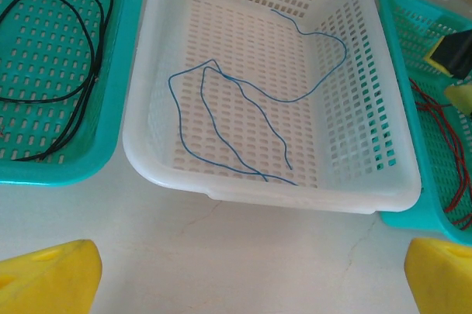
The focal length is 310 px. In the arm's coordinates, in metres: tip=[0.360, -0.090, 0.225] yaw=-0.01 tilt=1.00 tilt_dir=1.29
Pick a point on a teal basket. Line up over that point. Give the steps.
Teal basket: at (43, 56)
Where the gripper would land: (160, 288)
Gap right in the picture: about -0.145 m
Gap up in the picture: about 0.209 m
Picture right, in the arm's axes = (cos(yaw), sin(yaw)) = (cos(-0.01), sin(-0.01)) = (1.000, -0.010)
Picture up, in the arm's axes = (-sin(yaw), cos(yaw)) = (0.010, 1.000)
Move = gap right * picture right + gap up * picture up = -0.145 * (1.000, -0.010) + 0.209 * (0.010, 1.000) = (-0.143, 0.210) m
Target = tip + move = (0.360, -0.090) + (-0.143, 0.210) = (0.217, 0.120) m
Distance to move = sqrt((-0.143)^2 + 0.210^2) = 0.254 m
Already lined up (within 0.02 m)? 0.254 >= 0.02, so no
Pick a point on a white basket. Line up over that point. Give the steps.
White basket: at (352, 159)
Where the gripper would land: (160, 288)
Gap right in the picture: about 0.187 m
Gap up in the picture: about 0.132 m
Picture right, in the arm's axes = (cos(yaw), sin(yaw)) = (cos(-0.01), sin(-0.01)) = (1.000, -0.010)
Picture up, in the arm's axes = (-sin(yaw), cos(yaw)) = (0.010, 1.000)
Move = gap right * picture right + gap up * picture up = 0.187 * (1.000, -0.010) + 0.132 * (0.010, 1.000) = (0.188, 0.130) m
Target = tip + move = (0.360, -0.090) + (0.188, 0.130) = (0.548, 0.040) m
Distance to move = sqrt(0.188^2 + 0.130^2) = 0.229 m
Already lined up (within 0.02 m)? 0.229 >= 0.02, so no
